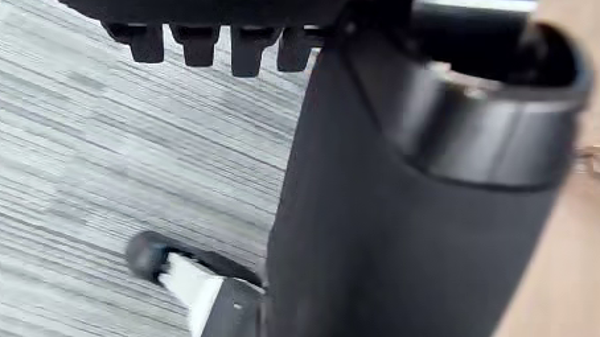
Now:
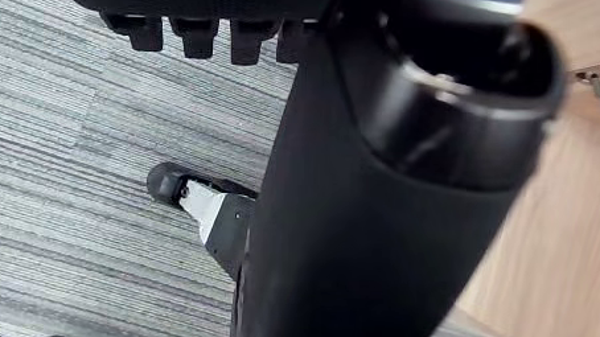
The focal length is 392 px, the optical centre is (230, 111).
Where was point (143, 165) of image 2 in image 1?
[122, 234]
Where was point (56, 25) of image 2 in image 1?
[36, 82]
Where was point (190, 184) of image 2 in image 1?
[173, 257]
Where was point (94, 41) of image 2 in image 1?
[76, 99]
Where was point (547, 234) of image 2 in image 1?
[550, 315]
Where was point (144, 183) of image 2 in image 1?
[122, 254]
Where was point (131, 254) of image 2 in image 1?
out of view
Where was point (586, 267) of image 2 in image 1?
out of view
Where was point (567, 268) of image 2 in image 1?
out of view
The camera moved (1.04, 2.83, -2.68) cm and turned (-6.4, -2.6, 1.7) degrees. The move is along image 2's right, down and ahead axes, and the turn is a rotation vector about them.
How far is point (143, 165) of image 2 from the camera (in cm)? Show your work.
Match in image 1: (122, 234)
Lens distortion: small
Corrected for the turn = (122, 234) rotated by (6.4, 2.6, -1.7) degrees = (147, 189)
Parallax in y = 189 - 165 = 24 px
Pixels from centre = 189 - 111 = 78 px
Depth = (focal length · move down - pixels from centre · move ahead) / parallax = (392 · 2.83 - 78 · (-2.68)) / 24 = (1109.36 - (-209.04)) / 24 = 1318.4 / 24 = 54.9 cm
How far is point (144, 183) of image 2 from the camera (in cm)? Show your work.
Match in image 1: (122, 254)
Lens distortion: small
Corrected for the turn = (122, 254) rotated by (6.4, 2.6, -1.7) degrees = (148, 208)
Parallax in y = 208 - 183 = 25 px
Pixels from centre = 208 - 111 = 97 px
Depth = (focal length · move down - pixels from centre · move ahead) / parallax = (392 · 2.83 - 97 · (-2.68)) / 25 = (1109.36 - (-259.96)) / 25 = 1369.32 / 25 = 54.8 cm
